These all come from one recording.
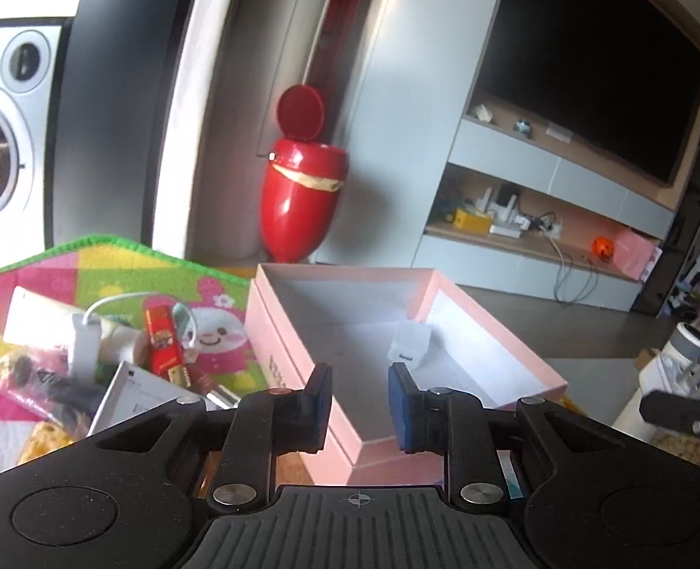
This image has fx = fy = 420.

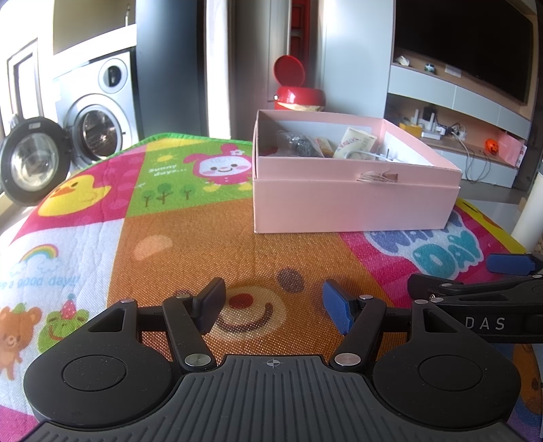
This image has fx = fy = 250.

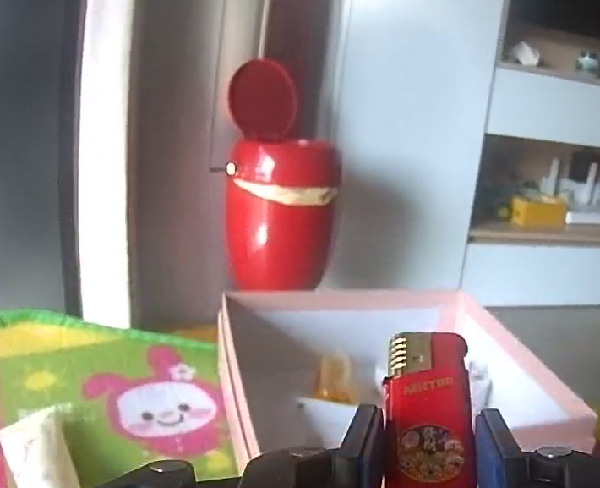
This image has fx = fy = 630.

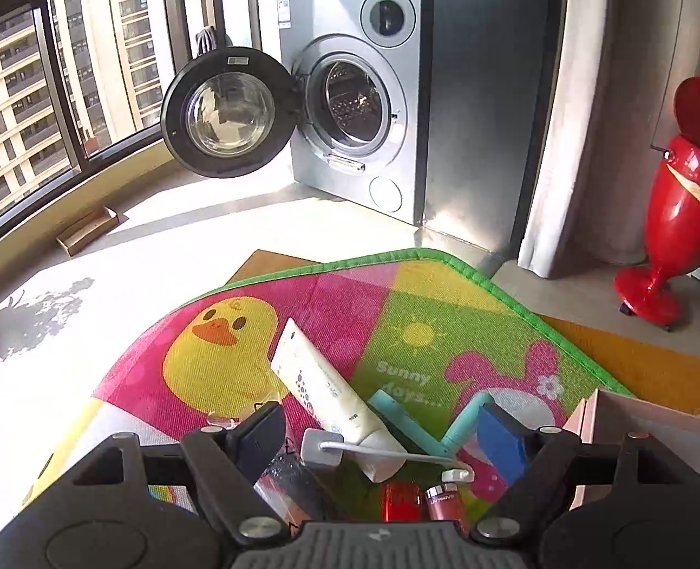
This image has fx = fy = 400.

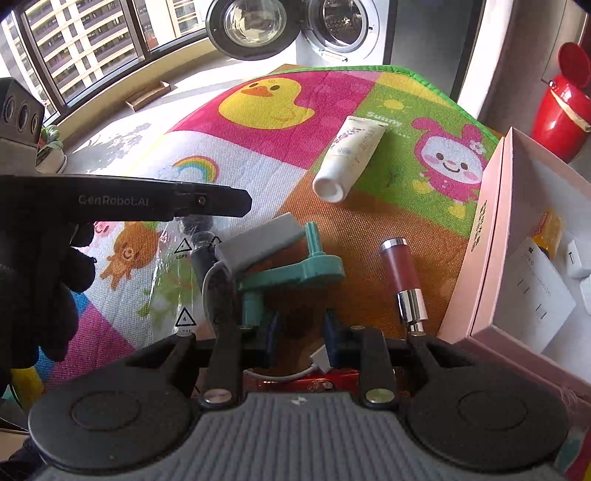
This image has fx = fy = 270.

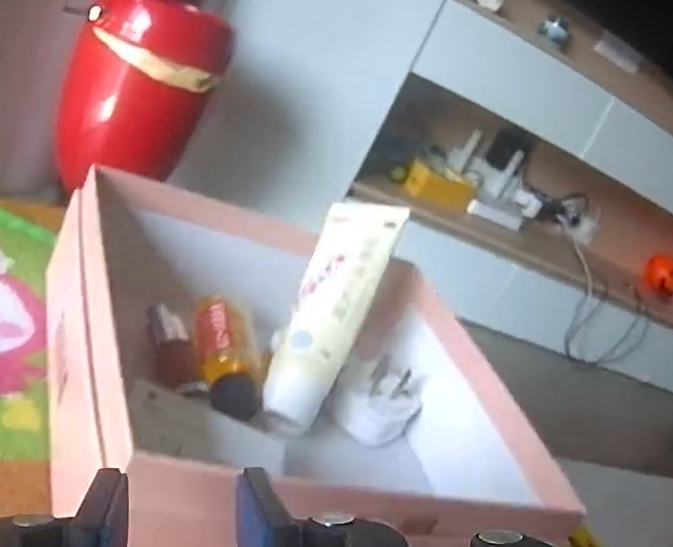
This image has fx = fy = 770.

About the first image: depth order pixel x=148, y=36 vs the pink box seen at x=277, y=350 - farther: pixel x=148, y=36
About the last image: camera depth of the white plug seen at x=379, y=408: 378 mm
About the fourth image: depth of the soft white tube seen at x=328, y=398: 243 mm
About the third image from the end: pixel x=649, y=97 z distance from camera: 793 mm
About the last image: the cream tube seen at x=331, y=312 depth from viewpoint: 349 mm
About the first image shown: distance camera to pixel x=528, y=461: 81 mm
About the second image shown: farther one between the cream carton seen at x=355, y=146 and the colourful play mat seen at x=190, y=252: the cream carton
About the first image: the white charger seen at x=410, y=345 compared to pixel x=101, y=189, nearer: the white charger seen at x=410, y=345
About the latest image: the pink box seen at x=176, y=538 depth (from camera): 218 mm
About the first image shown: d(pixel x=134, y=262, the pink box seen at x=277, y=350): 218 mm
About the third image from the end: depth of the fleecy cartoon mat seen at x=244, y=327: 337 mm
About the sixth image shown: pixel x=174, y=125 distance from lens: 1195 mm
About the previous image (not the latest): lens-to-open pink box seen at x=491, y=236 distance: 141 mm
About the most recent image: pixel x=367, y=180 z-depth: 1909 mm
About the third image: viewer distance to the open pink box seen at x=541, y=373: 381 mm
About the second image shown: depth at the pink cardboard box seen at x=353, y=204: 202 mm
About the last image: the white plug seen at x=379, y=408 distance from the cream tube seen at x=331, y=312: 62 mm
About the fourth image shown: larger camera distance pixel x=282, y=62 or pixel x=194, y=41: pixel x=194, y=41
